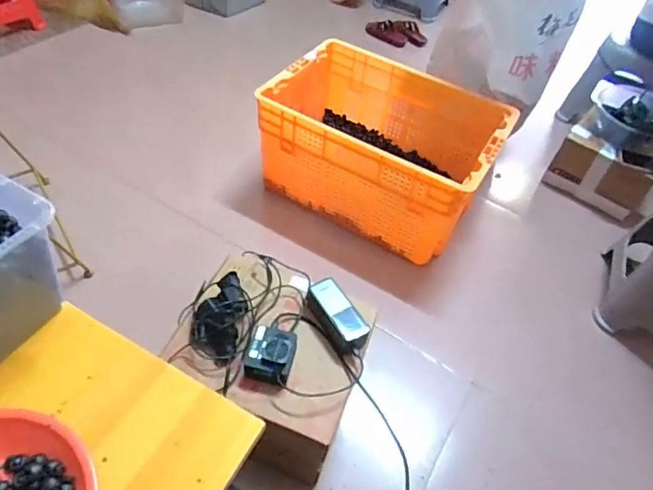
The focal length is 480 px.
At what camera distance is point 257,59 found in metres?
2.313

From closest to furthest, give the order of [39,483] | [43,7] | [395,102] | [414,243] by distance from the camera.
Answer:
[39,483] < [414,243] < [395,102] < [43,7]

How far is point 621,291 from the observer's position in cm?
118.1

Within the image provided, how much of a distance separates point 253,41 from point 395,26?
0.670 metres

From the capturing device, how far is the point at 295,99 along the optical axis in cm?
132.9

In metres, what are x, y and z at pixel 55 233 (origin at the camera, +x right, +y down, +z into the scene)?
(-0.657, -0.027, 1.163)

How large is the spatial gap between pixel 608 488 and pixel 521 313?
450 mm

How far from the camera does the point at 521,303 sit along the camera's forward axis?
1.307 m

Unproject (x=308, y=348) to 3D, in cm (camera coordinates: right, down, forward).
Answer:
(-3.0, 17.5, 81.1)

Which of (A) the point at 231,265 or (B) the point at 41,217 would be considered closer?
(B) the point at 41,217

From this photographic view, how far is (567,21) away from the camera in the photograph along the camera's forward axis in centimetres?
120.7

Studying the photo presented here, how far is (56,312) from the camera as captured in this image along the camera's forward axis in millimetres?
529

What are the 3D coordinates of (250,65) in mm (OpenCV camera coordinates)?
(-367, -863, 2310)

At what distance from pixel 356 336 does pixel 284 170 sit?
0.618 meters

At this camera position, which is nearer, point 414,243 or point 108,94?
point 414,243

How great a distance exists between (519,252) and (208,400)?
3.427ft

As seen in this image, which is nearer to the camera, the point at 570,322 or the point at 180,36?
the point at 570,322

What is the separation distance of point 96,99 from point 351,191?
4.276ft

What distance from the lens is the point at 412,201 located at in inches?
44.23

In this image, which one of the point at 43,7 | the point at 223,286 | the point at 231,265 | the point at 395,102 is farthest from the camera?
the point at 43,7

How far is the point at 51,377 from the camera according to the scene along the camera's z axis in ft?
1.598

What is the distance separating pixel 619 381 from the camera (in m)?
1.143

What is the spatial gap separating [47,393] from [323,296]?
467 mm
